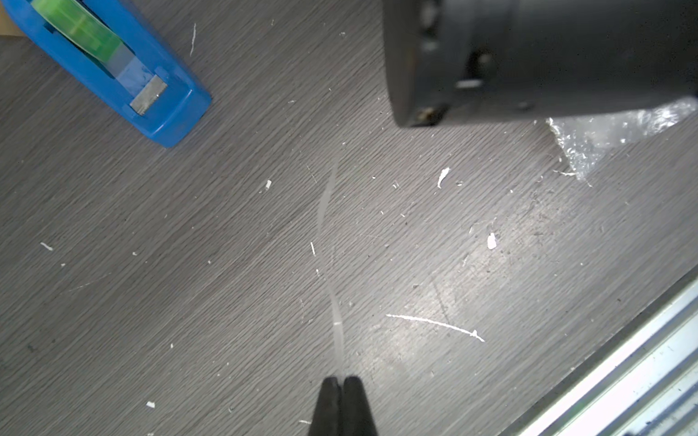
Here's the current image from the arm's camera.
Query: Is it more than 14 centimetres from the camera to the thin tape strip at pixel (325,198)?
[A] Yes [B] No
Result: A
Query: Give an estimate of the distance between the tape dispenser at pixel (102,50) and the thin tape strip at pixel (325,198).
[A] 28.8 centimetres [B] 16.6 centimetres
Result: B
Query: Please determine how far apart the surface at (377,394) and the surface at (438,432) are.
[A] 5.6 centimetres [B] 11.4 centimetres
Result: A
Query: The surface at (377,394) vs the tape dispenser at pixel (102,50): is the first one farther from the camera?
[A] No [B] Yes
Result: B
